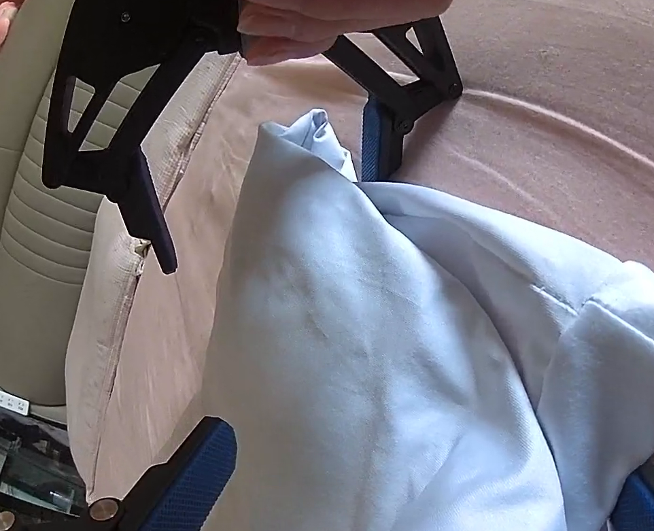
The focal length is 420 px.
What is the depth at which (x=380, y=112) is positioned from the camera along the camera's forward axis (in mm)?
170

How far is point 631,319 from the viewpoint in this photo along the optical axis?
0.069 meters

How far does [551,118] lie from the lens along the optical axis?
0.121 m

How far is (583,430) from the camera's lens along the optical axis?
0.077m

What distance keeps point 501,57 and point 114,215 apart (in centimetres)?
84.0

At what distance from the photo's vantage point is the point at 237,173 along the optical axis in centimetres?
36.4

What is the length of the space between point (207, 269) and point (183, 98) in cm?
41.2

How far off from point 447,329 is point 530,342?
1.05 inches

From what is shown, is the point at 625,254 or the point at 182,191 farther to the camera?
the point at 182,191

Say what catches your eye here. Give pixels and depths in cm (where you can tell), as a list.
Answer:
- pale pillow [100,323]: 71.8 cm
- light blue garment [385,351]
- grey padded headboard [39,242]

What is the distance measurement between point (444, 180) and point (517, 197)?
0.035 meters

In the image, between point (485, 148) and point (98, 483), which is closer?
point (485, 148)

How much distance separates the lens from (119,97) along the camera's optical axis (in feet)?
2.797

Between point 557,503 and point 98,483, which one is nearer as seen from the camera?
point 557,503

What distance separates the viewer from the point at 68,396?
935 mm

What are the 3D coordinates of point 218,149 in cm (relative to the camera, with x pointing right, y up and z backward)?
(-13.3, 13.7, -47.8)

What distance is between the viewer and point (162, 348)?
434 millimetres

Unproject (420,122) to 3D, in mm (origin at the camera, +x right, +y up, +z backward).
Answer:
(40, 65, -178)
